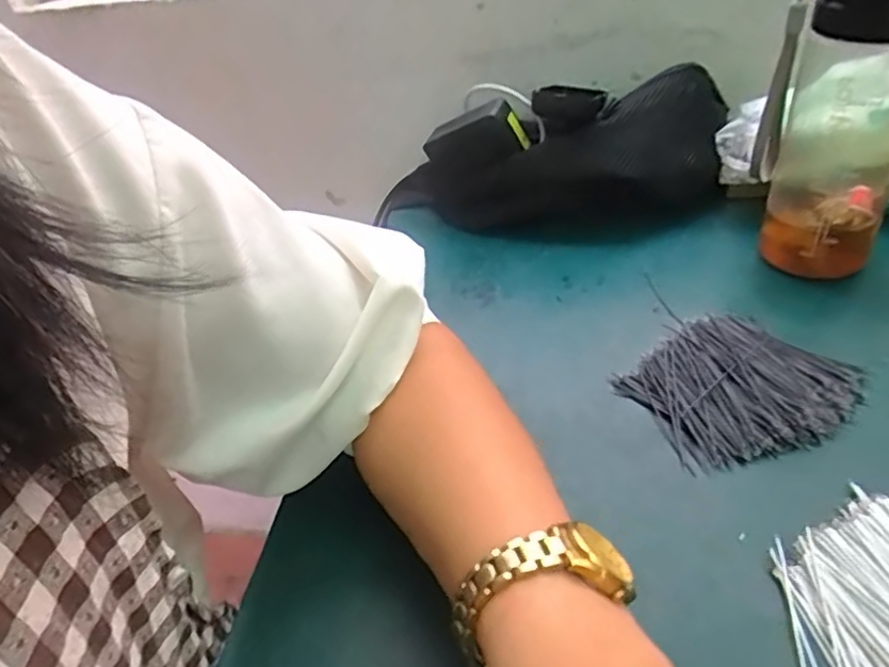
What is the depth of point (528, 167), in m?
0.492
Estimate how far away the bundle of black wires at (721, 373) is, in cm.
36.0
